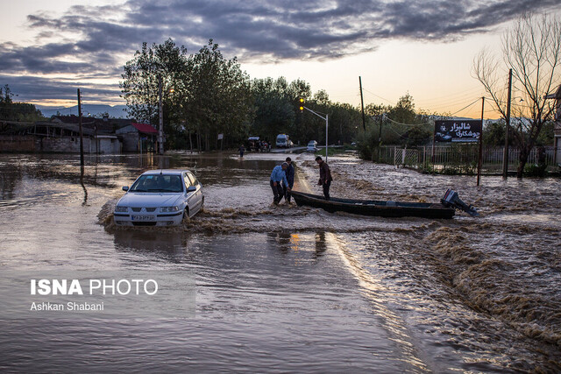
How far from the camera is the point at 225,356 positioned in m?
4.64

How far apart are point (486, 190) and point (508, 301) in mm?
17218

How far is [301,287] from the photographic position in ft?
23.3

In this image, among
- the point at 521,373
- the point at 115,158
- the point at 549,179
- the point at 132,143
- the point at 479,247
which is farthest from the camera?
the point at 132,143

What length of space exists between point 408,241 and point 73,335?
833 centimetres

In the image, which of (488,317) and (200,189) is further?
(200,189)

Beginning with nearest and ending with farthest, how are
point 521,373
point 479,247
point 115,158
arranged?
1. point 521,373
2. point 479,247
3. point 115,158

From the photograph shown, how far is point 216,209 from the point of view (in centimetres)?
1503

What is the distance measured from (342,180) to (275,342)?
2330cm

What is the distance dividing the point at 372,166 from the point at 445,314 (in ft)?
117

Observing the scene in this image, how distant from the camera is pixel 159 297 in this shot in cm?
636

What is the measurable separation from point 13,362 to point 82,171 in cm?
2859

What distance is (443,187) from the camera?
23875 millimetres

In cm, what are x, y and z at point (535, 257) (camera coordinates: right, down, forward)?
(541, 149, 973)

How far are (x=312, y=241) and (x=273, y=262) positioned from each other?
2.41m

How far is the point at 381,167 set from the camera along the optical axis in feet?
131

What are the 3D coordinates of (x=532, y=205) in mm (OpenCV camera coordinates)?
(9749, 712, 17719)

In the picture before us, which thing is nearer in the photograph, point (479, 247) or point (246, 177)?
point (479, 247)

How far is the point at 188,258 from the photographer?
8.83 m

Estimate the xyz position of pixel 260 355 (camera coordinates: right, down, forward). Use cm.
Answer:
(-20, 172, 469)

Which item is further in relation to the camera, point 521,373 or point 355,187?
point 355,187

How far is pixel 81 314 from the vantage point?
5.66 metres

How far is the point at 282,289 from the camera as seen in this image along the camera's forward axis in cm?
697
